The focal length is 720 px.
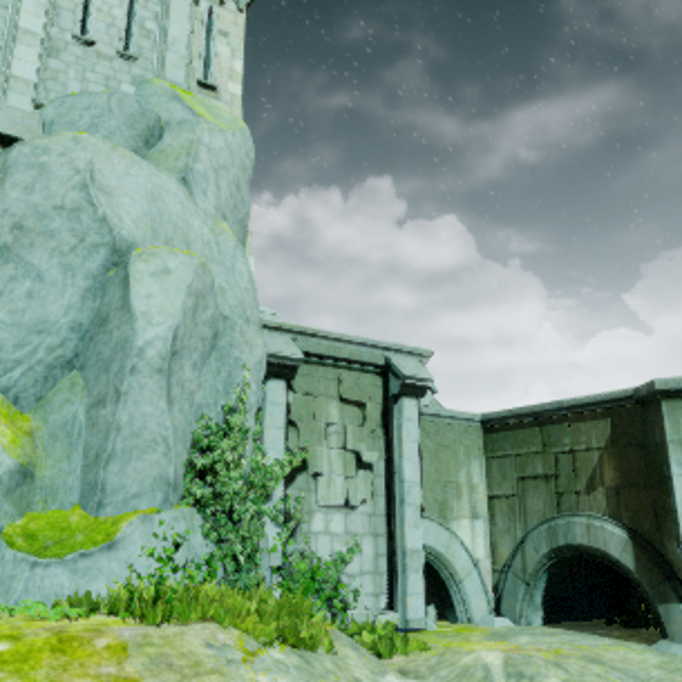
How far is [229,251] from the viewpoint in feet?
44.8

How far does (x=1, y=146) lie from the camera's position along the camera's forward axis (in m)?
12.4

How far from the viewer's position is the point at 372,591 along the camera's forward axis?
1526 cm

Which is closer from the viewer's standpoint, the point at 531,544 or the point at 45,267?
the point at 45,267

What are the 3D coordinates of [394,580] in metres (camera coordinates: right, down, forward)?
(1.07, 4.96, 15.39)

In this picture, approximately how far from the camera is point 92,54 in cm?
1465

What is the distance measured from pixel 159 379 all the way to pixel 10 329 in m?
2.82

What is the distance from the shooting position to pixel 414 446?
1626 cm

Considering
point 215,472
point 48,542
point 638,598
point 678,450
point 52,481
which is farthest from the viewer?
point 638,598

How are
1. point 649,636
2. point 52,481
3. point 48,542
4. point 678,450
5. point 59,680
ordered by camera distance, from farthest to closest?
point 649,636, point 678,450, point 52,481, point 48,542, point 59,680

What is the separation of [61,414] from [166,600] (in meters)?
4.29

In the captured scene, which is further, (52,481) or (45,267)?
(45,267)

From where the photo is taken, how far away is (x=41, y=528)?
9769 millimetres

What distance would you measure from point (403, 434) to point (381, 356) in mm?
1813

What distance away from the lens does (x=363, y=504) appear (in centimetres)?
1558

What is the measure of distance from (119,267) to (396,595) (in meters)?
8.92

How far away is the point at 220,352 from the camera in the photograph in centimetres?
1210

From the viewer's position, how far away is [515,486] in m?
17.5

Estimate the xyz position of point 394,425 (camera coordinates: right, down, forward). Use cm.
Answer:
(115, 186, 1623)

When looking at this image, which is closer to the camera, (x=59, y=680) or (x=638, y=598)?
(x=59, y=680)

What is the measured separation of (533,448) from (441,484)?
2.29 m

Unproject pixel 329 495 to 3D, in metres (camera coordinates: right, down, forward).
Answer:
(-0.28, 3.16, 15.06)

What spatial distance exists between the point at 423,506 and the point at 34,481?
9291 mm
